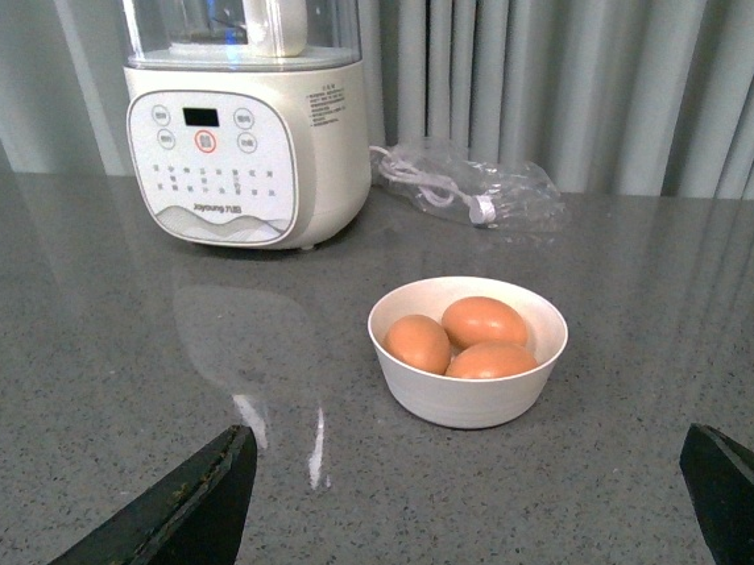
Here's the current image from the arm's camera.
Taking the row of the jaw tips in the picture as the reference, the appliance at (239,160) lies above it.
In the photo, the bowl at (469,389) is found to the right of the gripper.
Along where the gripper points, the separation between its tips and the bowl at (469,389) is 14.2 centimeters.
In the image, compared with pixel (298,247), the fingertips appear lower.
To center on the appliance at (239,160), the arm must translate left.
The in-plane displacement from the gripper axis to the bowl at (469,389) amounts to 1.9 centimeters to the right and 9.5 centimeters down.
